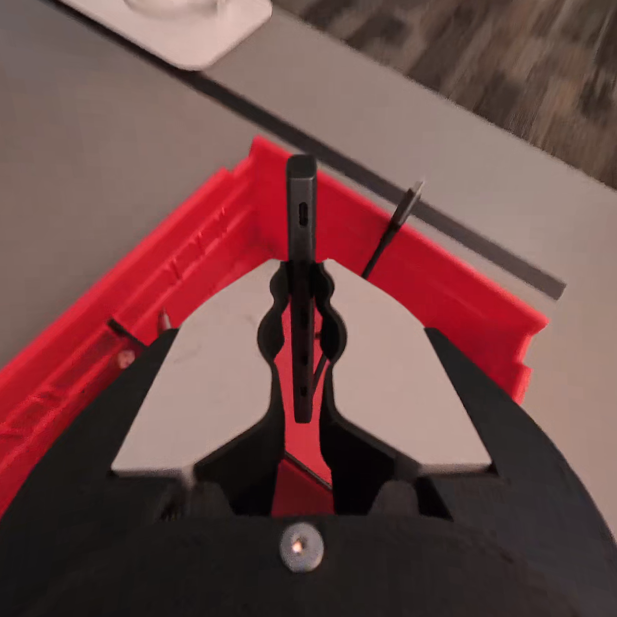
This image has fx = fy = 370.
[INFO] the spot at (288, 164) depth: 10.9 cm
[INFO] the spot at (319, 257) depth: 29.1 cm
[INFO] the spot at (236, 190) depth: 24.6 cm
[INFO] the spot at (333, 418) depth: 7.4 cm
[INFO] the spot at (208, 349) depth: 9.0 cm
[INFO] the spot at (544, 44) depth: 174.5 cm
